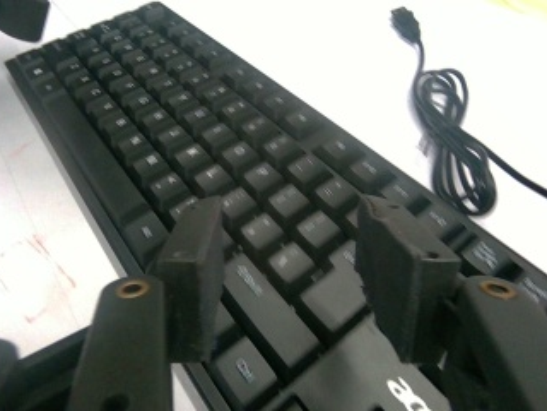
**Estimate the distance between the camera and pixel (448,113).
A) 370 millimeters
B) 226 millimeters**
B

**What depth would a depth sensor at the camera report for pixel (366,213)?
A) 95 millimeters
B) 22 millimeters
C) 198 millimeters
D) 45 millimeters**
A

**camera to pixel (77,244) distance pls
A) 356 millimeters
B) 87 millimeters
C) 176 millimeters
D) 43 millimeters**
C

**What is the true 3D distance from pixel (366,213) to pixel (77,244)?
A) 310 millimeters
B) 68 millimeters
C) 145 millimeters**
C

